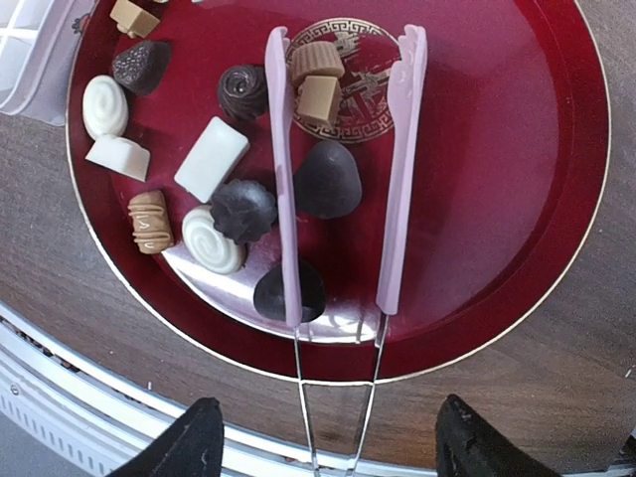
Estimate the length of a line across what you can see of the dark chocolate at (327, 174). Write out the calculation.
Physical size ≈ 3.4 cm
Opposite edges: (327, 140), (327, 219)
Size in the image = 219 - 140 = 79 px
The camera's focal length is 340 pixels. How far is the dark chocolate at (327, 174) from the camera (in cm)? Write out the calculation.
Depth = focal length · physical size / size in the image = 340 · 3.4 / 79 = 14.6 cm
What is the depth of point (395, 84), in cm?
14.1
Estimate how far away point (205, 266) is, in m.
0.159
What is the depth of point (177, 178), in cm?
14.8
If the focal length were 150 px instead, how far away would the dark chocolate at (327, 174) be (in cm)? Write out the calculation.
Depth = focal length · physical size / size in the image = 150 · 3.4 / 79 = 6.5 cm
